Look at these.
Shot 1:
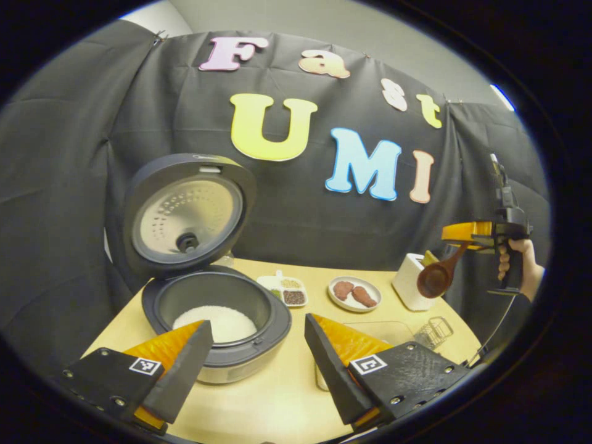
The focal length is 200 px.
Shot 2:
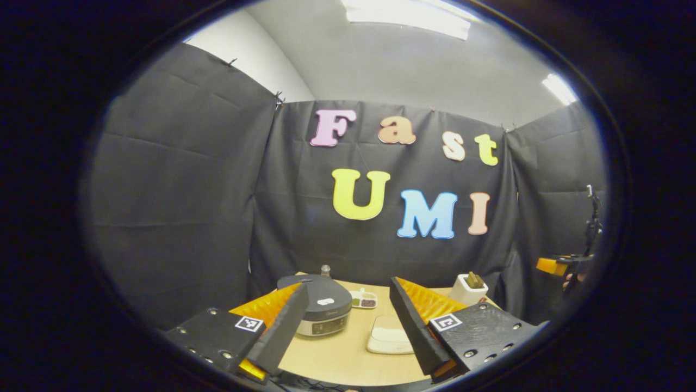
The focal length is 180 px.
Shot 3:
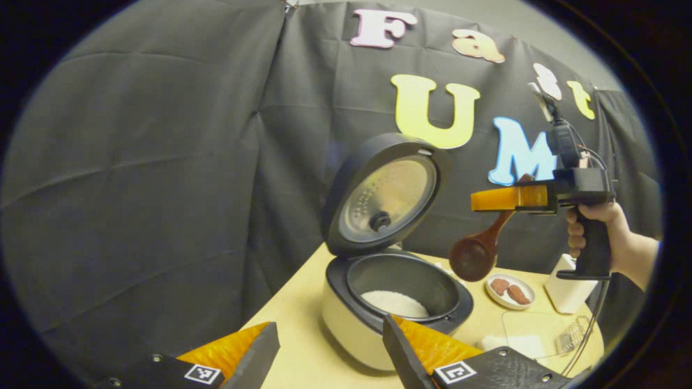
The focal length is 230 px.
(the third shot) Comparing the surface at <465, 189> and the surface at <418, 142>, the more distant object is the surface at <465, 189>.
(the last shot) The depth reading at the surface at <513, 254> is 462 millimetres.
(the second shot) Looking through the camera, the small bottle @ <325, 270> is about 820 millimetres away.
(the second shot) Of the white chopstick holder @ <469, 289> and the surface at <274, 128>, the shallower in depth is the white chopstick holder @ <469, 289>.
